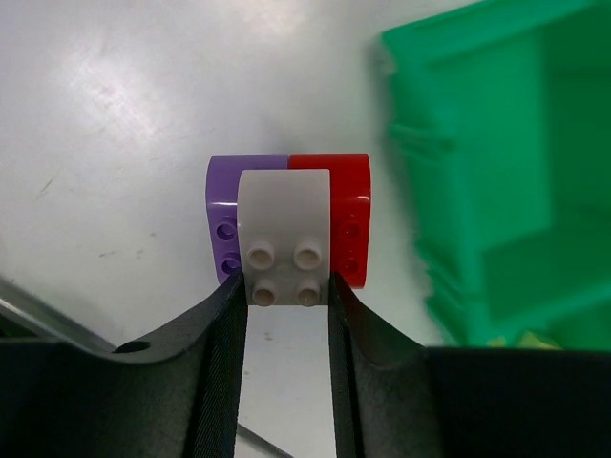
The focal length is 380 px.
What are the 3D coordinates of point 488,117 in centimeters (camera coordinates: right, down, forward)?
(12.3, -7.6, 24.8)

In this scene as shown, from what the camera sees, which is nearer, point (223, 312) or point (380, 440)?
point (380, 440)

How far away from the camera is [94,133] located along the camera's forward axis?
8.59 inches

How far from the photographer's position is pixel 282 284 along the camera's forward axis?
0.135m

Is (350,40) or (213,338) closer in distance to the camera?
(213,338)

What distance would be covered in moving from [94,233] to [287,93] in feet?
0.502

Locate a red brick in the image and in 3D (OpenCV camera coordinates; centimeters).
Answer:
(351,215), at (1.8, -0.6, 13.9)

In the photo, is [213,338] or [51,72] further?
[51,72]

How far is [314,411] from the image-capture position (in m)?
0.336

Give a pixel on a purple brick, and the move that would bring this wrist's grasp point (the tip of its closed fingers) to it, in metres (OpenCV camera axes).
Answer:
(223, 215), offset (-0.023, -0.024, -0.013)

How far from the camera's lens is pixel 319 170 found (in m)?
0.129

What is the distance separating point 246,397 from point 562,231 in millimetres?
281

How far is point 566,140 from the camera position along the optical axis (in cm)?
24.0

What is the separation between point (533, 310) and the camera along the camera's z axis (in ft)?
0.704

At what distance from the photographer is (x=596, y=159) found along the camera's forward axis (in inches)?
8.83

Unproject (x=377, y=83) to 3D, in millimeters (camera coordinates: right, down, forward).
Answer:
(46, -92, 232)

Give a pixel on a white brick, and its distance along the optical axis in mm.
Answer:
(284, 229), 125 mm

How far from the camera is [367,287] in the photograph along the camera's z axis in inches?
11.48

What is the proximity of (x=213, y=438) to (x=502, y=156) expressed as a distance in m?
0.256

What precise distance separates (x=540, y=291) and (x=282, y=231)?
0.614 feet
